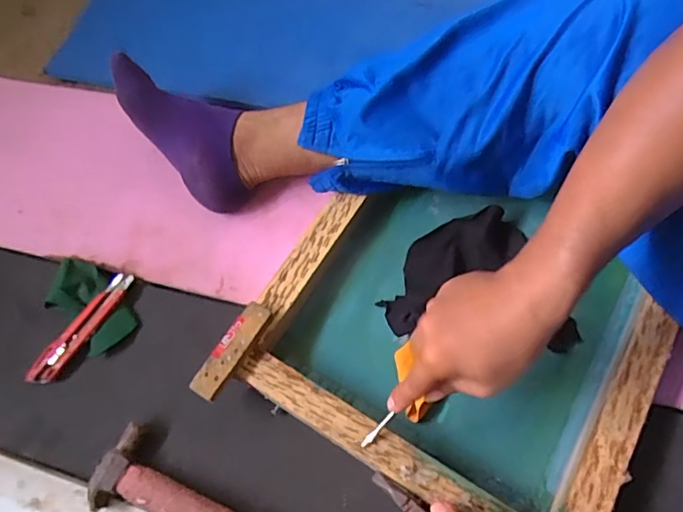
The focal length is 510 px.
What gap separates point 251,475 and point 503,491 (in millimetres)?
237

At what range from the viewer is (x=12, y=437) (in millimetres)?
531

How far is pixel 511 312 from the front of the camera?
0.38 meters

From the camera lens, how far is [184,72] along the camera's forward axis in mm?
876

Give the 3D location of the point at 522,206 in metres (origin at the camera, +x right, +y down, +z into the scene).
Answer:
(0.209, -0.058, 0.593)

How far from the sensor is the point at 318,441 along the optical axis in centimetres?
51.3

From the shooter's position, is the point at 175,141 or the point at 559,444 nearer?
the point at 559,444

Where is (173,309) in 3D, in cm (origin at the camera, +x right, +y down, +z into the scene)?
(-19.6, 6.2, 59.6)

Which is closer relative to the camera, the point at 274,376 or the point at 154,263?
the point at 274,376

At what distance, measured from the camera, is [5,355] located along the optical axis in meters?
0.58

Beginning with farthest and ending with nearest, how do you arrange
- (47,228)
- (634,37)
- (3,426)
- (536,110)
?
(47,228), (3,426), (536,110), (634,37)

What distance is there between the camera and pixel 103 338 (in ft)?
1.88

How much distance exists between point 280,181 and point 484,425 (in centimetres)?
36.1

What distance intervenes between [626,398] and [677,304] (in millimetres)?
108

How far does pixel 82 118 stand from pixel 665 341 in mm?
783

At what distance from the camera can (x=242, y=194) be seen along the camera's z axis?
0.63m

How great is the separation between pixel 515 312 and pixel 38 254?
0.57m

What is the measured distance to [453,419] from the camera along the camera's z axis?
1.663 feet

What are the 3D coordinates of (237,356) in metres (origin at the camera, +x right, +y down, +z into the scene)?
(-0.103, 0.100, 0.510)

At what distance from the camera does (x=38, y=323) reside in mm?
598

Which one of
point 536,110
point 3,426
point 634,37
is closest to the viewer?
point 634,37

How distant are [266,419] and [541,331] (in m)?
0.28

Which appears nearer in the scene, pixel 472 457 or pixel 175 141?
pixel 472 457
